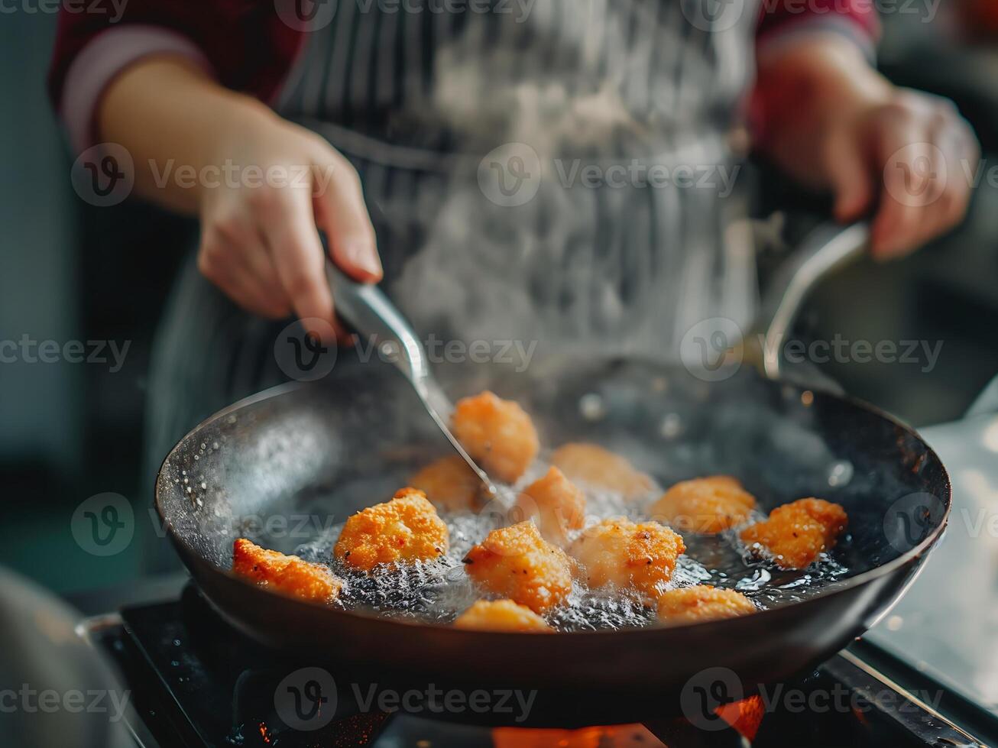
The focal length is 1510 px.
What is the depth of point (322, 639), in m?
0.464
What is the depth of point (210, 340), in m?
0.781
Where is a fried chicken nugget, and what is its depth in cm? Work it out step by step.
Pixel: (393, 532)
Edges: (335, 548), (442, 521)
Apparent size = sqrt((442 - 335)^2 + (548 - 521)^2) = 110 px
Actual size ≈ 4.2 cm
Depth = focal length * actual size / apparent size = 1510 * 4.2 / 110 = 57.7 cm
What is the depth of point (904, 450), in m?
0.597
